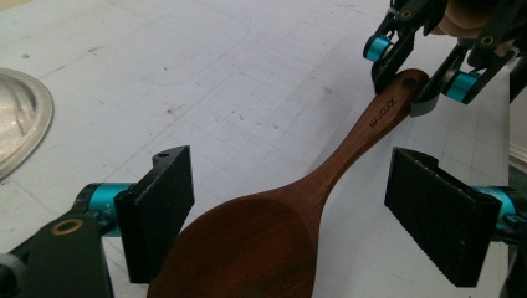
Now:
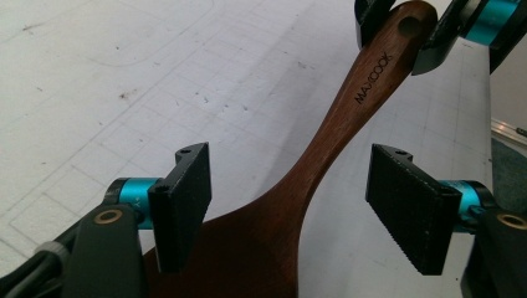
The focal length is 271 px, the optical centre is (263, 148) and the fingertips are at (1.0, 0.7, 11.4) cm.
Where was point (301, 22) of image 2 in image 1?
[328, 51]
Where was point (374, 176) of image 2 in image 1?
[396, 181]
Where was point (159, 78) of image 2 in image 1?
[201, 97]
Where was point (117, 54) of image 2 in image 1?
[165, 74]
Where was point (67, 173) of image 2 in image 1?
[123, 175]
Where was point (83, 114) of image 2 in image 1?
[136, 126]
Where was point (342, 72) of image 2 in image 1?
[364, 98]
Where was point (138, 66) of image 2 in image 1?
[183, 85]
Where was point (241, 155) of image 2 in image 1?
[271, 169]
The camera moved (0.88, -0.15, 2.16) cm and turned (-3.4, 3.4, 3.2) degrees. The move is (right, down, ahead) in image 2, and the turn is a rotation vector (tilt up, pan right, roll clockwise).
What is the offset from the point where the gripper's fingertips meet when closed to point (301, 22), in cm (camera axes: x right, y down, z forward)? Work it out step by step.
Match in image 1: (328, 51)
Lens distortion: small
Without the rotation = (328, 51) rotated by (3.4, -3.4, -3.2) degrees = (307, 31)
Disparity in y = 31 - 22 = 9 px, too small to triangulate
Depth: about 27.8 cm
Right of the camera = (x - centre x) * depth / focal length = (301 - 263) * 27.8 / 271 = 3.9 cm
Down from the camera = (y - centre y) * depth / focal length = (22 - 148) * 27.8 / 271 = -12.9 cm
Offset = (right, down, depth) - fingertips = (3.9, -12.9, 27.8) - (1.0, 0.7, 11.4) = (2.9, -13.6, 16.4) cm
Between the fingers? no
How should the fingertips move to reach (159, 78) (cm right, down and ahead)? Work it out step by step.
Match in image 1: (201, 97)
Lens distortion: small
Without the rotation = (201, 97) rotated by (3.4, -3.4, -3.2) degrees = (180, 83)
Disparity in x = 180 - 159 = 21 px
Pixels from centre = 180 - 263 = -83 px
Depth = (focal length * move right - pixels from centre * move ahead) / disparity = (271 * 0.88 - (-83) * 2.16) / 21 = (238.48 - (-179.28)) / 21 = 417.76 / 21 = 19.9 cm
Right of the camera = (x - centre x) * depth / focal length = (159 - 263) * 19.9 / 271 = -7.6 cm
Down from the camera = (y - centre y) * depth / focal length = (78 - 148) * 19.9 / 271 = -5.1 cm
Offset = (right, down, depth) - fingertips = (-7.6, -5.1, 19.9) - (1.0, 0.7, 11.4) = (-8.6, -5.8, 8.5) cm
Between the fingers? no
